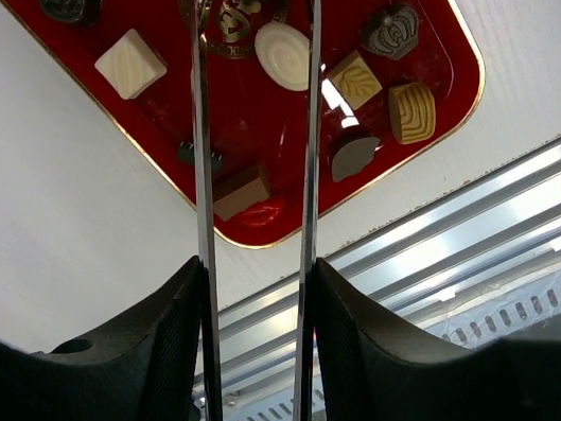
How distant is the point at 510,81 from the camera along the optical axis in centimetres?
22.9

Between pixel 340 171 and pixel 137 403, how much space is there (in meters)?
0.192

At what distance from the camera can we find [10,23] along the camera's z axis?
0.211 meters

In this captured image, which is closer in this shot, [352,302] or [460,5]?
[352,302]

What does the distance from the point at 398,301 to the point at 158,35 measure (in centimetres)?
22.9

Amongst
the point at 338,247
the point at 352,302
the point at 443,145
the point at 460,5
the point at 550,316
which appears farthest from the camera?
the point at 550,316

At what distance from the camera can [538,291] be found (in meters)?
0.294

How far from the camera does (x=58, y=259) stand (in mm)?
278

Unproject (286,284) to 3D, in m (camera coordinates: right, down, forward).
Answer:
(0.004, 0.052, 0.290)

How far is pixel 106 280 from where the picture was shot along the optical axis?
0.286 meters

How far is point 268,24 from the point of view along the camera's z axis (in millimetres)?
209

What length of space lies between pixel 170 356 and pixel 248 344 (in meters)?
0.247

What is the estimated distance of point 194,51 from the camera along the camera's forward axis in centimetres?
21.4

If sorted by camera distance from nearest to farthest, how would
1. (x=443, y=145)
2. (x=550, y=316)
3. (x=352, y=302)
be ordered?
(x=352, y=302)
(x=443, y=145)
(x=550, y=316)

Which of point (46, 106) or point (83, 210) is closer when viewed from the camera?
point (46, 106)

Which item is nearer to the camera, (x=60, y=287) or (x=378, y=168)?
(x=378, y=168)

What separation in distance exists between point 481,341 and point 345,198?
175 millimetres

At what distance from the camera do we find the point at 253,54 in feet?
0.717

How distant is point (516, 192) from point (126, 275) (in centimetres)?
26.0

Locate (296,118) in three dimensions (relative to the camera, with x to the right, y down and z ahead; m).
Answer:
(0.009, -0.051, 0.234)

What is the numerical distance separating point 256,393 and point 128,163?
0.213 metres

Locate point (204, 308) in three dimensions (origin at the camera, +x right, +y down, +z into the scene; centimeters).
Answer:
(-2.3, 2.9, 12.4)

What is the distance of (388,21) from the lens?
0.199 m
